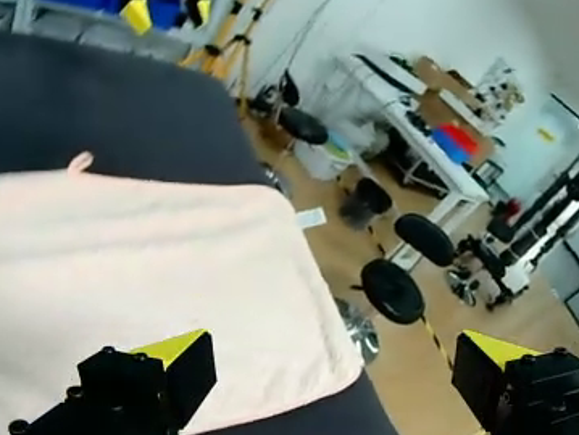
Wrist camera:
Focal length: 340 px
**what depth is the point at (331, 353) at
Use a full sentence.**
The z-distance from the camera to the point at (331, 353) is 39 centimeters.

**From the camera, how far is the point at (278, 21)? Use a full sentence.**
Judging by eye, the point at (278, 21) is 208 centimeters from the camera.

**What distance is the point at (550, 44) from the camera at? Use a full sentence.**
The point at (550, 44) sits 274 centimeters from the camera.

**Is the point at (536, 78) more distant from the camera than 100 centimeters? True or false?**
True.

